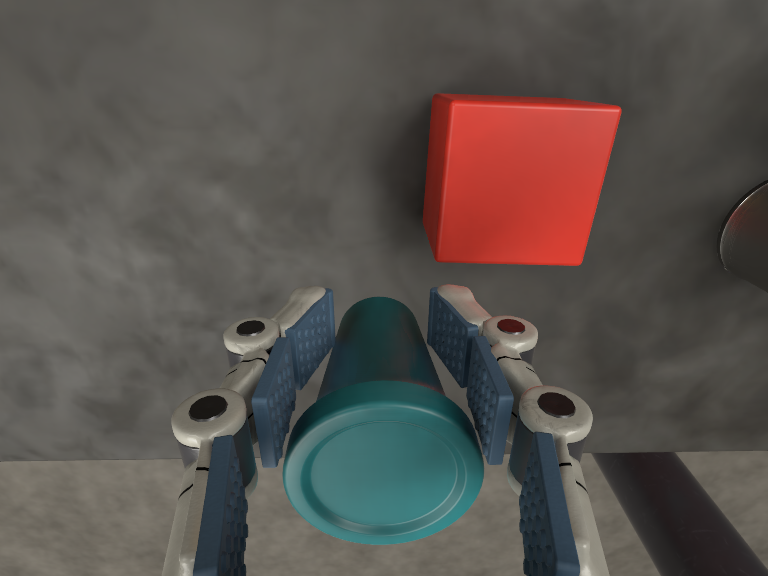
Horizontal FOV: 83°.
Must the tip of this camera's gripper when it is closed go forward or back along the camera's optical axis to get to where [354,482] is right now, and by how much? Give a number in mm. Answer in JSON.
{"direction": "back", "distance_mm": 26}

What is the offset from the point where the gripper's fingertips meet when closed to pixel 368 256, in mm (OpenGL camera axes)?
(-7, 32, -84)

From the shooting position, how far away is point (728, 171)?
20.7 cm

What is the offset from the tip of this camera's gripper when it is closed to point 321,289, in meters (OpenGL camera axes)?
(-0.020, 0.015, -0.003)

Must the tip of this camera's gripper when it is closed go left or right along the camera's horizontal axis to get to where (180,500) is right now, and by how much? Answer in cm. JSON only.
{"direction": "left", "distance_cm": 3.8}

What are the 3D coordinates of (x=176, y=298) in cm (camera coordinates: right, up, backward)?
(-11.2, -0.6, -23.2)

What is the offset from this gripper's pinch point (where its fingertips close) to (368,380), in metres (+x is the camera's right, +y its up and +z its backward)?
(-0.003, -0.009, 0.024)

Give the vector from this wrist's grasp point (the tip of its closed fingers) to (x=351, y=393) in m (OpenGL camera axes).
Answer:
(-0.007, -0.010, 0.034)

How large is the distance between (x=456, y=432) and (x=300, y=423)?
0.04 m

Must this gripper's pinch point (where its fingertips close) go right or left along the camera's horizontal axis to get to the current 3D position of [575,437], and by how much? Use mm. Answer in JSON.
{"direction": "right", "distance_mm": 40}

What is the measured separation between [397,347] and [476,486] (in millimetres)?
44

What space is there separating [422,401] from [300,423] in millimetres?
31

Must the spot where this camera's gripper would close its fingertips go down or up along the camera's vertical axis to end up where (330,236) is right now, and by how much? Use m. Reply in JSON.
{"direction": "up", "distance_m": 0.042}

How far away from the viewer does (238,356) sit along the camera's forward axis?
0.12m

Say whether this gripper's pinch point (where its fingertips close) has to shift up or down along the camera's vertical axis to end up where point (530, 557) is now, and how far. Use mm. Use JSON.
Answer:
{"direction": "down", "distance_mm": 34}

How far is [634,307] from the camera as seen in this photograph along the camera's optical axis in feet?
0.79

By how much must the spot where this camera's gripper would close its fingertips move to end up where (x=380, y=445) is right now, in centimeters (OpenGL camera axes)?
(0.0, -2.4, 3.1)

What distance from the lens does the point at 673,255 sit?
227mm

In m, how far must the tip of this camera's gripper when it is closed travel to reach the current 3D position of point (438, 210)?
0.06

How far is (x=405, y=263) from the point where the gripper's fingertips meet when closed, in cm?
9.2
